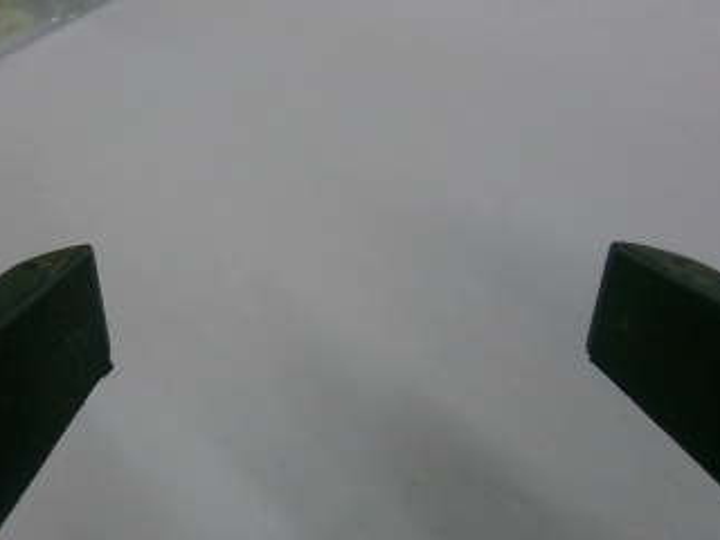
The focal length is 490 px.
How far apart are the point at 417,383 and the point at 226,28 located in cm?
26.3

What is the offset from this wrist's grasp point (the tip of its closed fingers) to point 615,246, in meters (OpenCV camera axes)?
(0.046, -0.011, -0.024)

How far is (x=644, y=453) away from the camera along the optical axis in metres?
0.135

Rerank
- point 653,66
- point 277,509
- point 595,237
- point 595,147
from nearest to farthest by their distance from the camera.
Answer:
point 277,509 → point 595,237 → point 595,147 → point 653,66

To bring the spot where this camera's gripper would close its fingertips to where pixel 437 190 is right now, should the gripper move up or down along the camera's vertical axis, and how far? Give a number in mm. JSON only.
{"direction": "up", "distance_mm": 38}

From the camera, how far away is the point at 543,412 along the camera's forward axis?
142mm

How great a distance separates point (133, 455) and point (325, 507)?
0.196 ft

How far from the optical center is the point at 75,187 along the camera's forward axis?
0.217 m

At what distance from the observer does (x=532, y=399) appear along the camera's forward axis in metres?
0.145

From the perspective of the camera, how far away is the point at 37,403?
2.57 inches

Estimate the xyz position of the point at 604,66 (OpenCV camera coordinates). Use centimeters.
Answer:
(11.5, -9.7, 24.3)

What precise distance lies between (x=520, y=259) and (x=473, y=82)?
0.112 metres

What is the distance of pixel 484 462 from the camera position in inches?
5.32

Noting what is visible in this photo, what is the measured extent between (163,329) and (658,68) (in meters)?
0.247

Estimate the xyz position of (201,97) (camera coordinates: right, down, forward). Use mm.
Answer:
(-85, -93, 255)

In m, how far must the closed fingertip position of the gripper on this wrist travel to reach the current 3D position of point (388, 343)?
0.050

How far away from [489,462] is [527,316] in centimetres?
4.9

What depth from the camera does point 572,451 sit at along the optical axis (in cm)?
13.6

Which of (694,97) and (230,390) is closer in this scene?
(230,390)

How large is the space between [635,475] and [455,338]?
0.187 feet

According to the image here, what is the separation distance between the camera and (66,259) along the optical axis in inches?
2.98

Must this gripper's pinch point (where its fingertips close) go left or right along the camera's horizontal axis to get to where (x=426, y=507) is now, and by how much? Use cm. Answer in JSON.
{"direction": "right", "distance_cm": 1.9}

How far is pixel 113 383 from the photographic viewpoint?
0.155 metres

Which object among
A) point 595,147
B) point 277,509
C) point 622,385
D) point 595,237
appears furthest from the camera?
point 595,147

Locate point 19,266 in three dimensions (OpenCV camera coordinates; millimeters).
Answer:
(-56, -1, 75)

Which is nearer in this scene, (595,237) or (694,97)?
(595,237)
